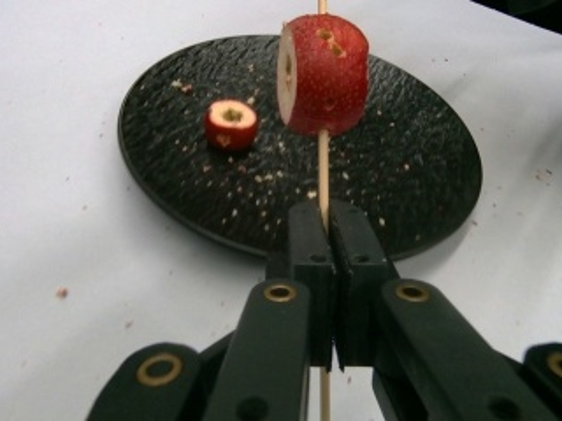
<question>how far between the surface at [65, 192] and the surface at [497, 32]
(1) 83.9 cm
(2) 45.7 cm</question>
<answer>2</answer>
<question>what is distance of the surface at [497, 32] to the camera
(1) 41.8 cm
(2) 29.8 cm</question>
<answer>1</answer>
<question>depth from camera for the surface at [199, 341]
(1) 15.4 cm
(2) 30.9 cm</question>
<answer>1</answer>
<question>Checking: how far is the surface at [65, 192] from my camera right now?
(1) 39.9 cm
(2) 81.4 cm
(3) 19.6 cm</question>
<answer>3</answer>
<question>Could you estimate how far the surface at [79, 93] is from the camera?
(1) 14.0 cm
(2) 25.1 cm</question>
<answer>2</answer>
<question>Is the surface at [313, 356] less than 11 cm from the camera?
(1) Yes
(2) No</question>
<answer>1</answer>
